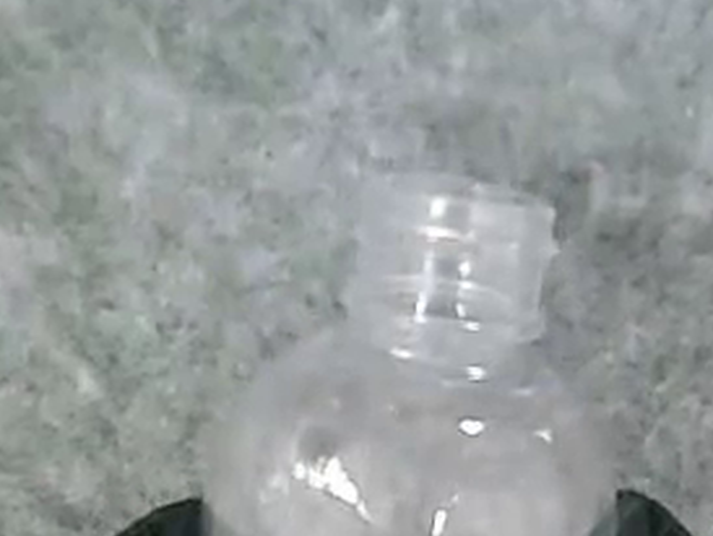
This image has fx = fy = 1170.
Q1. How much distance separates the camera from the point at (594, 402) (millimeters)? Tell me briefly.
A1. The camera is 128 mm from the point at (594, 402).

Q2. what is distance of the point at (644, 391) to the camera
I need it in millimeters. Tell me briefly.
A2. About 130 mm from the camera.

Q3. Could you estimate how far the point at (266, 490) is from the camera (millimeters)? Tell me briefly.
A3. Estimated at 125 mm.

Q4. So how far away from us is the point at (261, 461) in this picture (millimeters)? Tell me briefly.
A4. Approximately 126 mm.

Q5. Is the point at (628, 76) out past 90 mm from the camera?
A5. yes

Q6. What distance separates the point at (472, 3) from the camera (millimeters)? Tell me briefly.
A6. That's 119 mm.

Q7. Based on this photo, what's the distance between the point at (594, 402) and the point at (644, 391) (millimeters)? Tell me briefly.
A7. The distance is about 7 mm.

